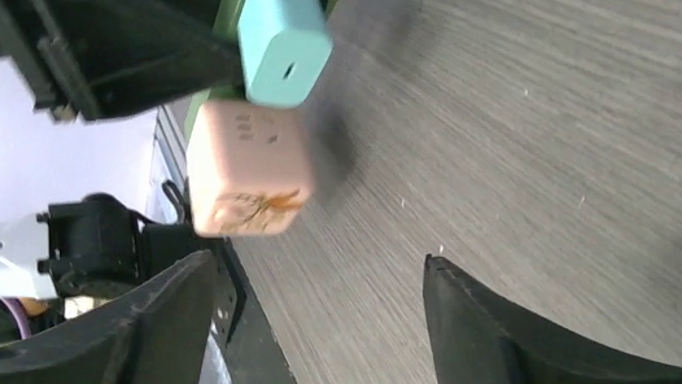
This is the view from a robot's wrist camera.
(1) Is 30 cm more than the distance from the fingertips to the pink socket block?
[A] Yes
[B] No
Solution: [A] Yes
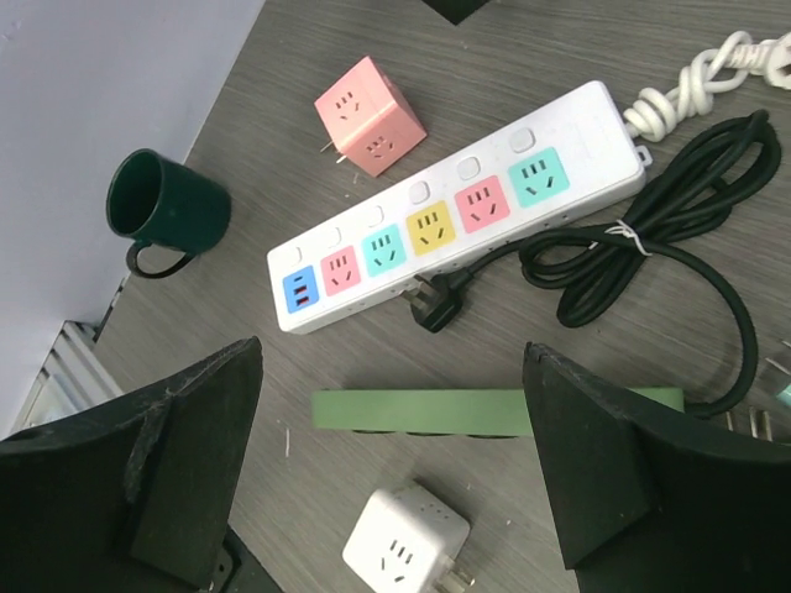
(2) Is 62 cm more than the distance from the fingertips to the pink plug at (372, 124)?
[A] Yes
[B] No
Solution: [A] Yes
